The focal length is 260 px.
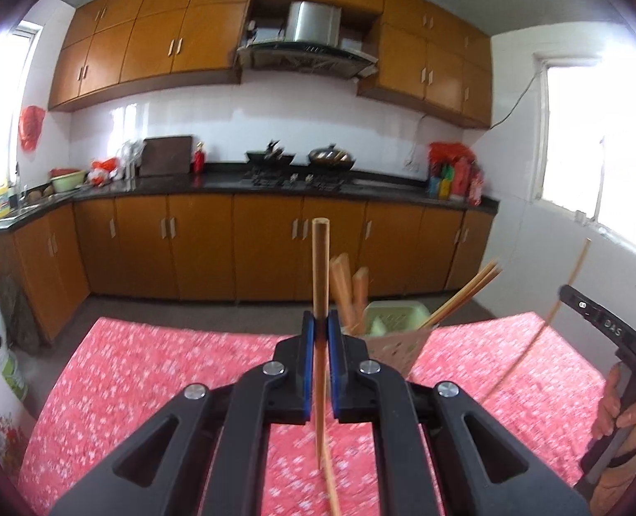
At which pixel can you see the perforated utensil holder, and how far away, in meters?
(394,338), 0.308 meters

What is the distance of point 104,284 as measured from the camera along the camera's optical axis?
130.4 cm

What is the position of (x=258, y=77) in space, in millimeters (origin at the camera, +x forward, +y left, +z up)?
(1513, 445, 1349)

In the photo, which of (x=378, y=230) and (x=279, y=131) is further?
(x=279, y=131)

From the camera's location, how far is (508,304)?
157.8cm

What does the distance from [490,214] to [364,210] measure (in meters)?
1.136

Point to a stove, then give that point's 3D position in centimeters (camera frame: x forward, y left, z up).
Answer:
(297, 179), at (152.5, 12.9, 48.5)

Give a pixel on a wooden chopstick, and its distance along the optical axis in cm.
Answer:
[320,272], 10.4 cm

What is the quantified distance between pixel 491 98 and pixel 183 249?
8.776 feet

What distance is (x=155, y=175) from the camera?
1.558 meters

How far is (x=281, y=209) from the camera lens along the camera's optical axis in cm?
138.7

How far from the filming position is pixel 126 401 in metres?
0.263

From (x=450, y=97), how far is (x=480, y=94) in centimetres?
38.4

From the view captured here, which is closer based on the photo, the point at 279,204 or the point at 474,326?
the point at 474,326

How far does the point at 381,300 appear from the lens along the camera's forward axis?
182.2 cm

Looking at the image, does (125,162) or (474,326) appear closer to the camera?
(474,326)

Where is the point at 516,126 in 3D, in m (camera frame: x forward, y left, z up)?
(1.352, -1.579, 1.049)

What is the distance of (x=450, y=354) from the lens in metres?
0.463

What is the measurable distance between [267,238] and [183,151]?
0.972 metres

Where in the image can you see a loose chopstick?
(332, 487)

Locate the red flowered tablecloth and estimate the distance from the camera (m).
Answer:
[148,380], 0.315 m

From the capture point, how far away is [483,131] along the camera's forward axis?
1.720 meters
